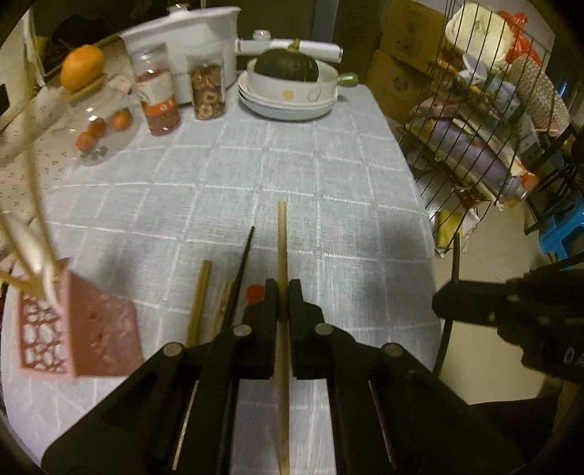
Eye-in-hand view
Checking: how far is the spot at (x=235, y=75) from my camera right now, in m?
Around 0.370 m
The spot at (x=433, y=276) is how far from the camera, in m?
Around 0.213 m
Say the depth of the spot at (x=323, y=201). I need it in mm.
Around 253 mm
